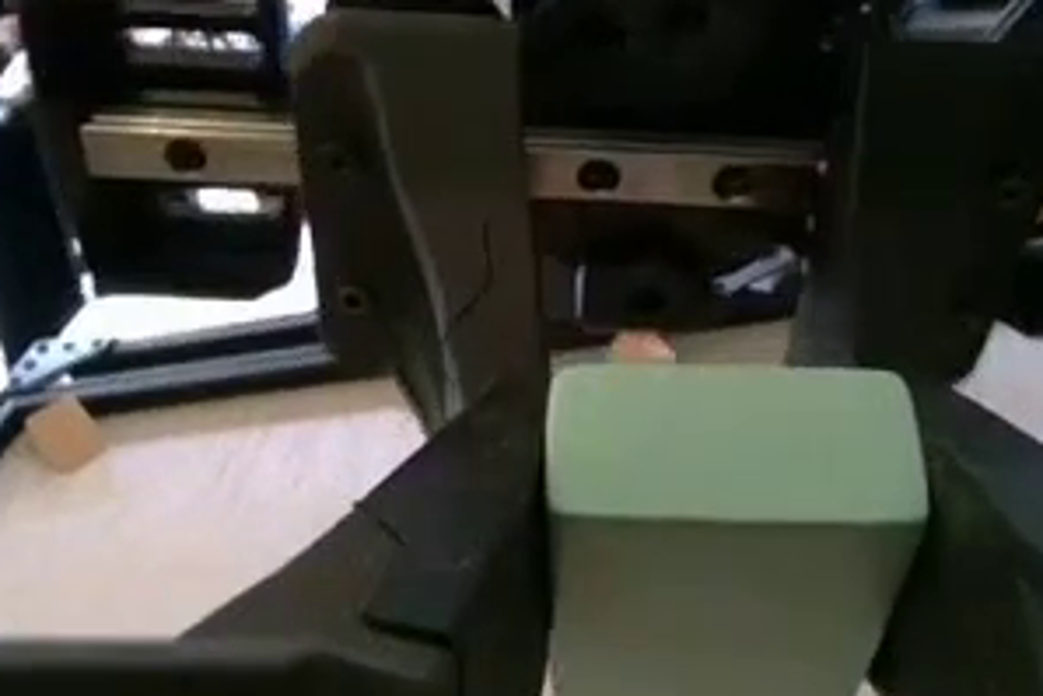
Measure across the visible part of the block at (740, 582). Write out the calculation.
Real span ≈ 2.8 cm
Opposite edges: (554, 582), (904, 582)
Apparent span = 904 − 554 = 350 px
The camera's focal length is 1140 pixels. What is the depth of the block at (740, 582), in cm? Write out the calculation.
Depth = focal length × real span ÷ apparent span = 1140 × 2.8 ÷ 350 = 9.1 cm
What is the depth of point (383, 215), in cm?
15.8
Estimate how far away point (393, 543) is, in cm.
7.1
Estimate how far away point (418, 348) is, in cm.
16.3
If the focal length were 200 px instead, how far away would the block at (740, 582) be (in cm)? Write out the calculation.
Depth = focal length × real span ÷ apparent span = 200 × 2.8 ÷ 350 = 1.6 cm
